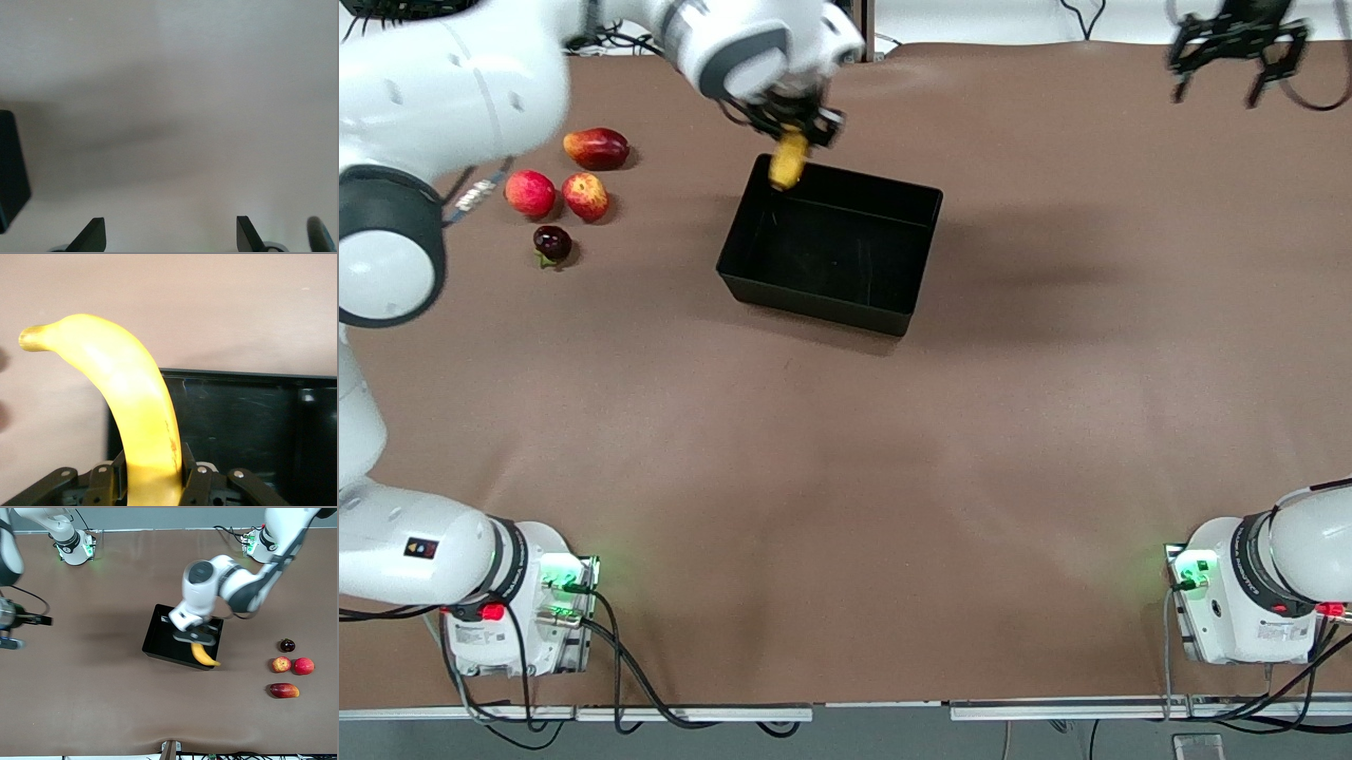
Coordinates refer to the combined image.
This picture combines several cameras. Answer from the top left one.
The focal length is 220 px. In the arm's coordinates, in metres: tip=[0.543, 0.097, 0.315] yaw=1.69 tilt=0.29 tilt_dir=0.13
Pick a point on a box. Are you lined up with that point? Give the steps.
Box: pixel (11, 167)
Going straight down, the gripper lands at: (178, 105)
Gap right in the picture ≈ -0.340 m
Gap up in the picture ≈ -0.108 m
Picture right, in the arm's axes = (cos(yaw), sin(yaw)) = (cos(1.69), sin(1.69)) = (-0.119, 0.993)
Picture up, in the arm's axes = (-sin(yaw), cos(yaw)) = (-0.993, -0.119)
Move = gap right × picture right + gap up × picture up = -0.340 × (-0.119, 0.993) + (-0.108) × (-0.993, -0.119) = (0.148, -0.325) m
New position = tip + move = (0.543, 0.097) + (0.148, -0.325) = (0.691, -0.228) m
Distance to move = √(0.148² + (-0.325)²) = 0.357 m
Lined up (within 0.02 m)? 0.357 ≥ 0.02, so no
